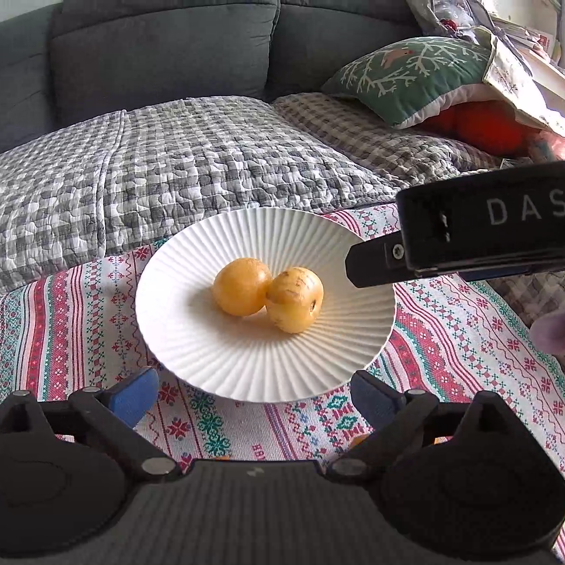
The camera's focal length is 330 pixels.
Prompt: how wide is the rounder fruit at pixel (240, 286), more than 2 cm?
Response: Yes.

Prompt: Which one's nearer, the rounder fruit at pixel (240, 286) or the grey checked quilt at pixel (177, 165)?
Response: The rounder fruit.

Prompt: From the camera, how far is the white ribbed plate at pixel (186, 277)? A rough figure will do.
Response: 29 cm.

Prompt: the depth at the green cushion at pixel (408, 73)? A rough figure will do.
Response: 41 cm.

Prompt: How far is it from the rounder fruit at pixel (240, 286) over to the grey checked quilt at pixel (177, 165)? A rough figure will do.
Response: 22 cm.

